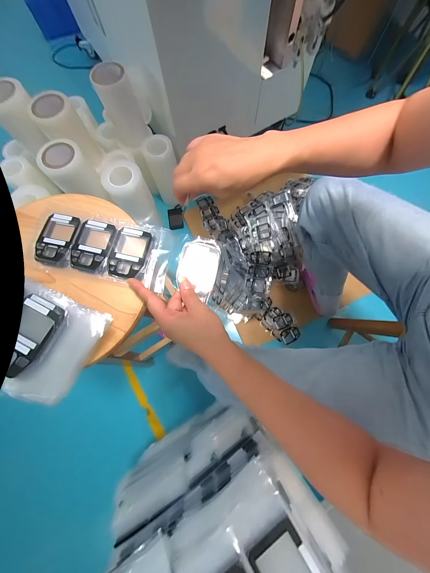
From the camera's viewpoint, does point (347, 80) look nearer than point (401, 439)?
No

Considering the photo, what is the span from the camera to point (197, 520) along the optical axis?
0.264m

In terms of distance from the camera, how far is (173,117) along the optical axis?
841 millimetres

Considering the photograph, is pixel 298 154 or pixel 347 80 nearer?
pixel 298 154

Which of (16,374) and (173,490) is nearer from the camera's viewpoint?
(16,374)

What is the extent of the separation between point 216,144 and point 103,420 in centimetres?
146.9

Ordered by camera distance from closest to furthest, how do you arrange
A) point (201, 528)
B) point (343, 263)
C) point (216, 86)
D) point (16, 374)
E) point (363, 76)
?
point (16, 374) < point (201, 528) < point (343, 263) < point (216, 86) < point (363, 76)

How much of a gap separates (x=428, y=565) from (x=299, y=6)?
553 mm

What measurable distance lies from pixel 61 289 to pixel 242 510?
0.380 metres

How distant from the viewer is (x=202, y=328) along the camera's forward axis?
25.2 cm

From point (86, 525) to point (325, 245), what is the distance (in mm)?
1601

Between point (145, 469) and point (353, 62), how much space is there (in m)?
2.009

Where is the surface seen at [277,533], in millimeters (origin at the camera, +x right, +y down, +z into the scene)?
(71, 279, 233)

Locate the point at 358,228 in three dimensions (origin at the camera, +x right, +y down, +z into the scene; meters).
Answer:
(0.317, -0.128, 0.456)

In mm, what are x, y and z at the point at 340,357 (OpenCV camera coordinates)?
(222, 126, 364)

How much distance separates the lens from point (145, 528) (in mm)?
338

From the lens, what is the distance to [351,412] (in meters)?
0.314

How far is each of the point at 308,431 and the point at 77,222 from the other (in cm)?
42.6

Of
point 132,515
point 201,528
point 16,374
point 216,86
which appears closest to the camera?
point 16,374

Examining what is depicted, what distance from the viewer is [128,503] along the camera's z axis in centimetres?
37.2

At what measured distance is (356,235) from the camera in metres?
0.464

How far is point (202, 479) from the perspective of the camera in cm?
35.9

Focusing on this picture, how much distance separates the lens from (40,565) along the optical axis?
85.7 cm
